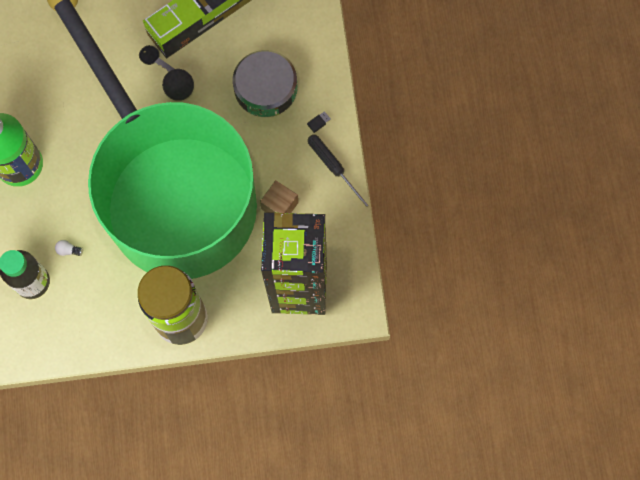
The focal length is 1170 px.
how far away is the bulb at <67, 248> from the camera in this shot
I need it in feet. Reply in plain English. That's 4.9 ft.
At what distance from the camera does the ball at <178, 84> appear? I need it in feet. Reply in plain English. Approximately 5.0 ft.
depth from camera for the bottle at <24, 274>
I need it in feet. Reply in plain English. About 4.6 ft from the camera.
is the screwdriver at <330, 161> behind the surface at <480, 271> depth-wise No.
The surface at <494, 138>: more than 10 ft from the lens or not? No.
Which is closest to the camera between the surface at <178, 373> and the surface at <11, 127>? Reply in plain English. The surface at <11, 127> is closer.
Please estimate how far the bottle at <24, 274> lies from the bulb at <67, 248>. I need it in feet. Reply in plain English. My estimate is 0.3 ft.
Along the viewing direction, how far away is the surface at <513, 14>? I need it in feet. Reply in plain English. I'd estimate 7.7 ft.
